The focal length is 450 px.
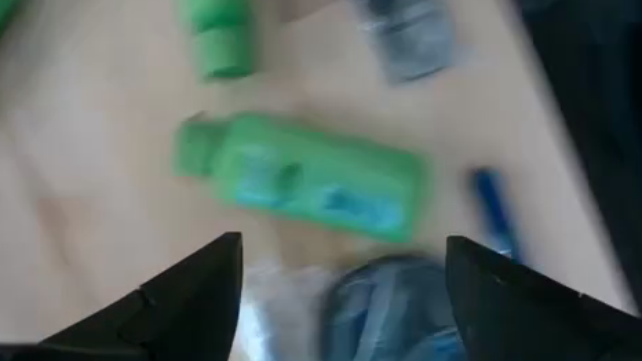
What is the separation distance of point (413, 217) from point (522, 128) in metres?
0.07

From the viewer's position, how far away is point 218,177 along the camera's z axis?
170 mm

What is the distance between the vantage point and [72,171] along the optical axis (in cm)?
19.0

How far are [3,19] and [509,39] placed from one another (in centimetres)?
21.7

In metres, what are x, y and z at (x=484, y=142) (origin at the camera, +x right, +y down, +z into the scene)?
(0.072, -0.017, 0.200)

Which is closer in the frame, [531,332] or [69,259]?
[531,332]

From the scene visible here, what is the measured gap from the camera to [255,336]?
7.70 inches

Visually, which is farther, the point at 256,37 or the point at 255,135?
the point at 256,37

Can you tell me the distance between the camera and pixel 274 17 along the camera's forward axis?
0.19 meters

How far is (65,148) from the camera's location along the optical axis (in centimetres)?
18.9

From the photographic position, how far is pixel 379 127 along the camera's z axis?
197 mm

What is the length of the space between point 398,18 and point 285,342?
5.90 inches

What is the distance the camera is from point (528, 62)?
0.20 metres

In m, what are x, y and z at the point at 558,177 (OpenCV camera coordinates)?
(0.106, -0.001, 0.202)

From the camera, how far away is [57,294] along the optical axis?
0.626 ft

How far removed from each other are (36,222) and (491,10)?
0.719 feet

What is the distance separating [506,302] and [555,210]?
0.471 ft

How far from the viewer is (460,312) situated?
3.76 inches

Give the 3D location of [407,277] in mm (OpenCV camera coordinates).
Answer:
(37, 42, 194)

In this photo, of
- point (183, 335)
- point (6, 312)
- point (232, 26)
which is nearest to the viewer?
point (183, 335)

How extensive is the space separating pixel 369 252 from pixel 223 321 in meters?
0.12

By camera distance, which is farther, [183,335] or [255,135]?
[255,135]

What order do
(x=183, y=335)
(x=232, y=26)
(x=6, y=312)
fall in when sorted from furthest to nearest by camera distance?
(x=6, y=312) → (x=232, y=26) → (x=183, y=335)
